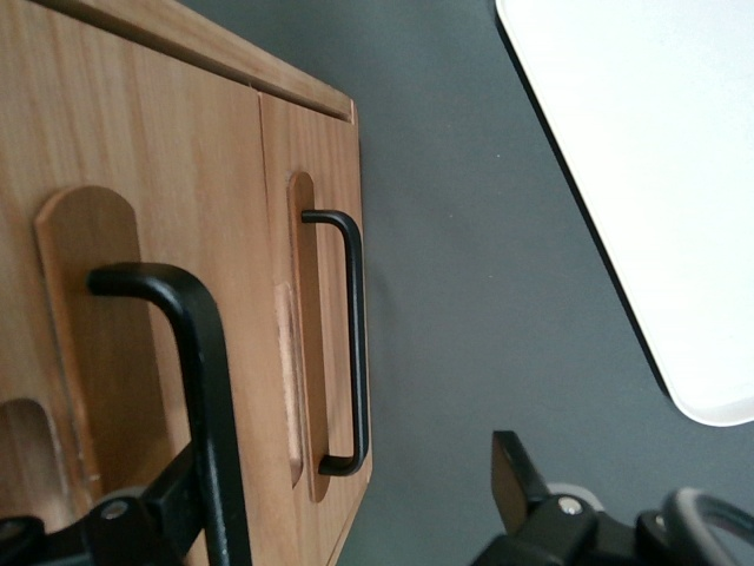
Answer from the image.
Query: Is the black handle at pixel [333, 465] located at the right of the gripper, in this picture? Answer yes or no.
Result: no
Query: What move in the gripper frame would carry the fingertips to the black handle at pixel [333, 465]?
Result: left by 2.2 cm, then down by 8.2 cm, then forward by 13.0 cm
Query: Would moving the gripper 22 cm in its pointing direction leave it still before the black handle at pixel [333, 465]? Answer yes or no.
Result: no
